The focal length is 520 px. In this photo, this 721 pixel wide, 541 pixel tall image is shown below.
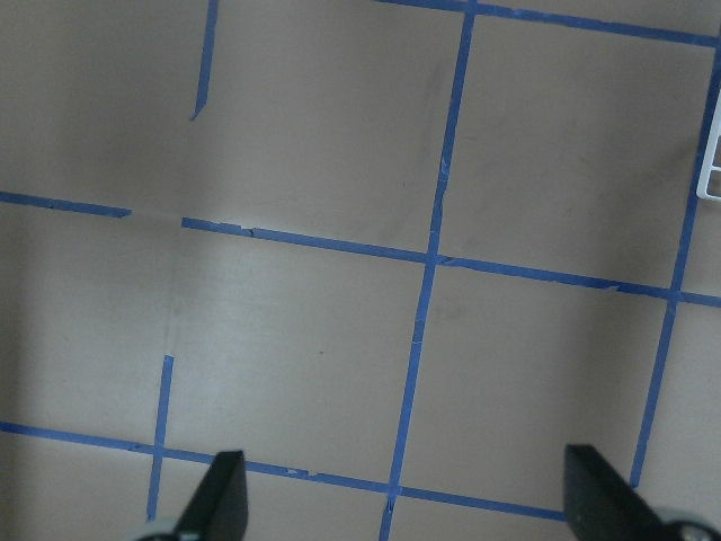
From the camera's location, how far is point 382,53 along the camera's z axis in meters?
0.500

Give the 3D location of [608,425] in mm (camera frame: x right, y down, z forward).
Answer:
(246, 155, 523)

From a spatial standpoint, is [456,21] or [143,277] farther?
[143,277]

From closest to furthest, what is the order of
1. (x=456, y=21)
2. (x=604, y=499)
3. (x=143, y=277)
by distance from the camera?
(x=604, y=499), (x=456, y=21), (x=143, y=277)

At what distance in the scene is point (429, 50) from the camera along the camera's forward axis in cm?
49.8

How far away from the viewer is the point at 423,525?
1.770 feet

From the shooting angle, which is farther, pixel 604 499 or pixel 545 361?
pixel 545 361

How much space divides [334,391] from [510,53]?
1.216 ft

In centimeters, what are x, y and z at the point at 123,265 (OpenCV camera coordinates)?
(-24.1, -0.5, 52.8)

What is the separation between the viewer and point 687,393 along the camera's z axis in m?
0.517

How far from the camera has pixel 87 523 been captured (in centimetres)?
55.4

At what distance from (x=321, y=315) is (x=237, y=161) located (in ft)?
0.566

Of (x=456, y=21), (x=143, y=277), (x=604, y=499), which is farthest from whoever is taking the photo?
(x=143, y=277)

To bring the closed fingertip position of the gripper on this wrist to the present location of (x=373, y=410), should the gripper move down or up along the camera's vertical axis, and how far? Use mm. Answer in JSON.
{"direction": "down", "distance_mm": 84}

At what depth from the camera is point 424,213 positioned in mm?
512

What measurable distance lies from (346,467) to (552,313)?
25.9cm

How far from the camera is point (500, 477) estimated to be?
532mm

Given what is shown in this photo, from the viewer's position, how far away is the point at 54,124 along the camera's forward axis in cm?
51.8

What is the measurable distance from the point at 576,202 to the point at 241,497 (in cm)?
45.4

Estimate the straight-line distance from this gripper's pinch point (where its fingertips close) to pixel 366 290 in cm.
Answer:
36.3

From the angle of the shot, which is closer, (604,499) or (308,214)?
(604,499)

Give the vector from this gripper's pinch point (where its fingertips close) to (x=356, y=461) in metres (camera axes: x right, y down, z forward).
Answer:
(-0.018, 0.138, 0.376)

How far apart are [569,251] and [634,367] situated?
0.437ft

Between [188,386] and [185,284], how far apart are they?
10.4 centimetres

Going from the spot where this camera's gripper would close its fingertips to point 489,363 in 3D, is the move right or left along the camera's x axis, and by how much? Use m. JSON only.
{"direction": "right", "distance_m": 0.114}

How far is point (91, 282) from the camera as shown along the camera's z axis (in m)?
0.530

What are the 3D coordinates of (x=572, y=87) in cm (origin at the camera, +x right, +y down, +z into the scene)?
(19.9, -17.4, 49.6)
